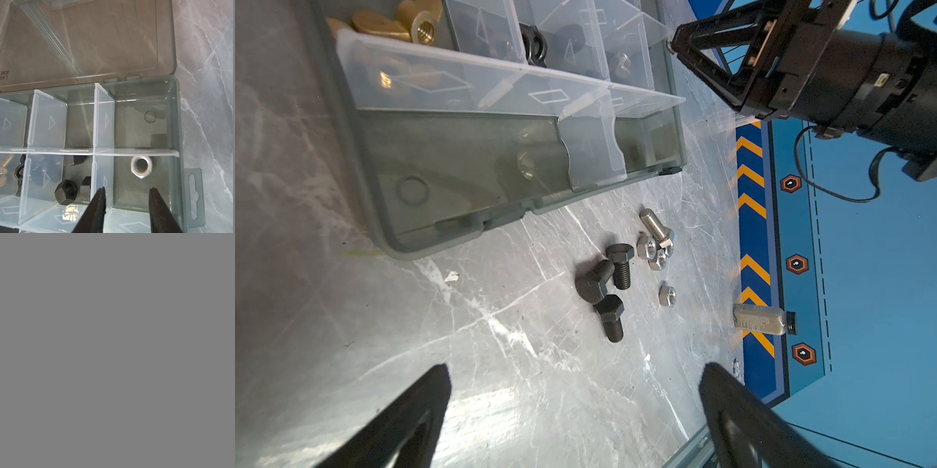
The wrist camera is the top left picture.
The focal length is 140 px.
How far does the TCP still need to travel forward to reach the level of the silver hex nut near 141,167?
About 5.8 centimeters.
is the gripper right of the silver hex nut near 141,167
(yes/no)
No
